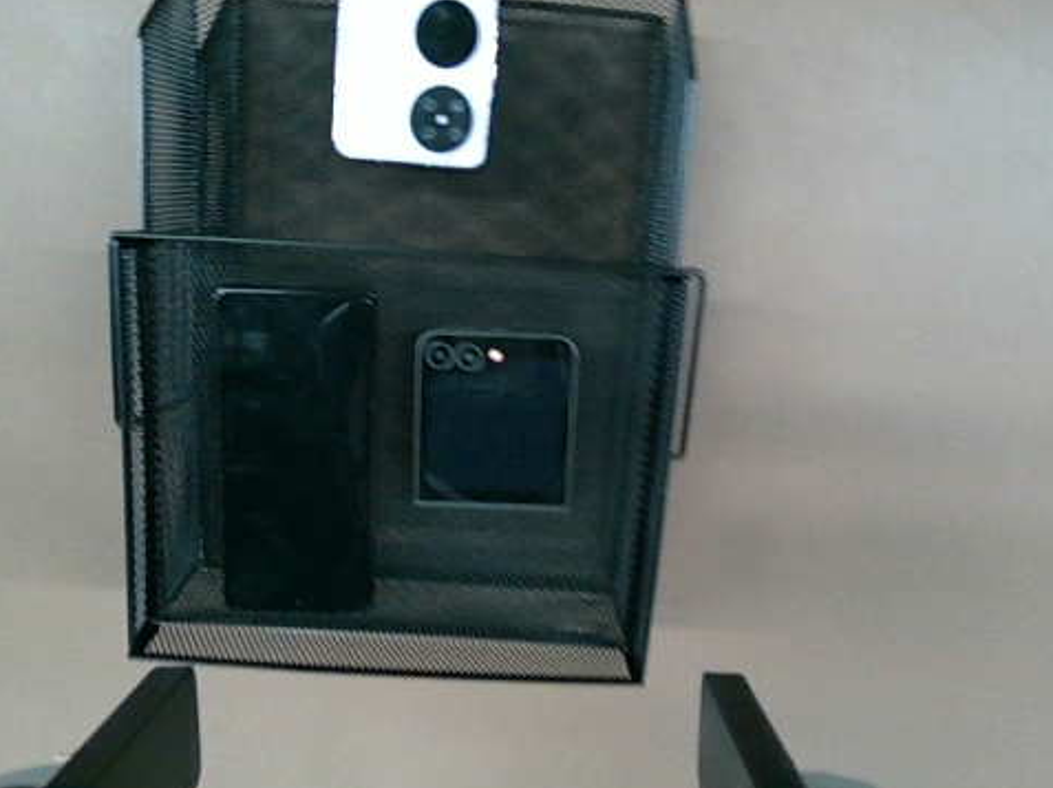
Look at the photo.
Tearing strips off a print of this image starting at its top, which of the squarish black phone seen at (495, 422) or the lilac-white phone seen at (418, 71) is torn away first? the lilac-white phone
If someone looked at this image through the back of the sheet, on which side of the slab seen at (299, 444) would they see the squarish black phone seen at (495, 422), left or right? left
Which edge should a side-to-side scan start from, right or left, if the slab seen at (299, 444) is meant to come ahead of the squarish black phone seen at (495, 422)? left
